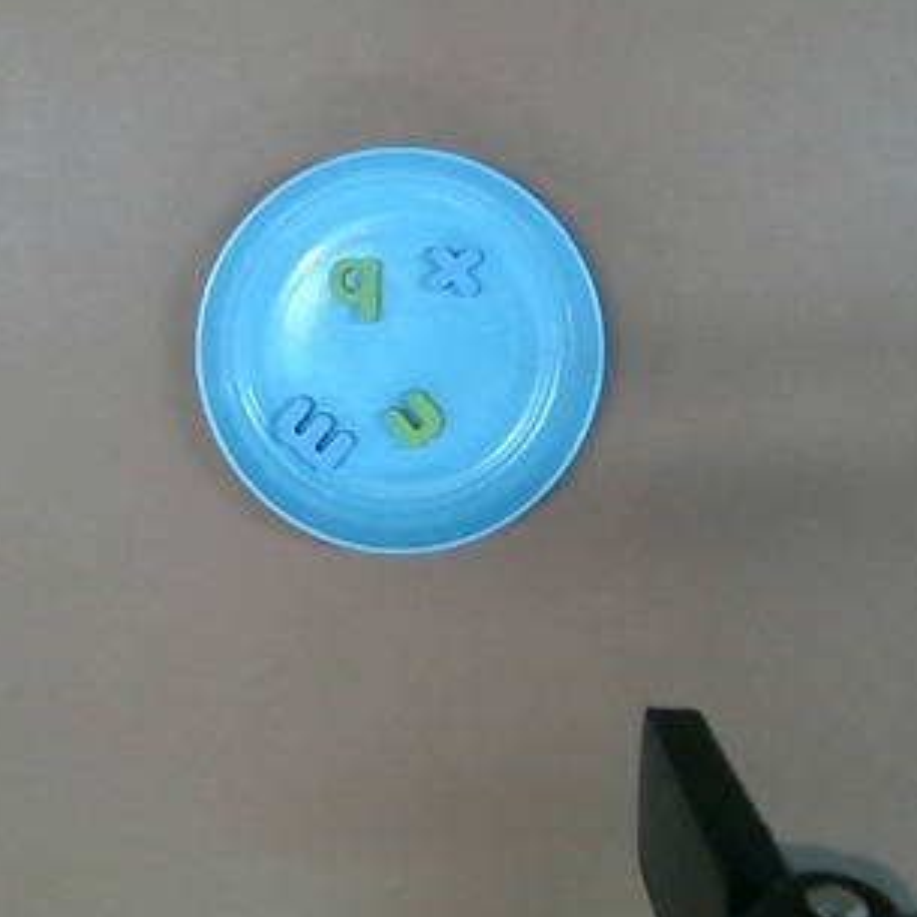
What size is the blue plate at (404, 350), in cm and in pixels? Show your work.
Physical size ≈ 20.1 cm
Edge pixels: (196, 351), (605, 351)
Size in the image = 605 - 196 = 409 px
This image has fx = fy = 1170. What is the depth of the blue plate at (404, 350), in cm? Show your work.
Distance = focal length · physical size / size in the image = 1170 · 20.1 / 409 = 57.5 cm
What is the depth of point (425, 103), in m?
0.588
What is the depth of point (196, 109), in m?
0.587
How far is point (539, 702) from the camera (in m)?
0.610
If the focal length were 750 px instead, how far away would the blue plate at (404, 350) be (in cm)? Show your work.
Distance = focal length · physical size / size in the image = 750 · 20.1 / 409 = 36.9 cm
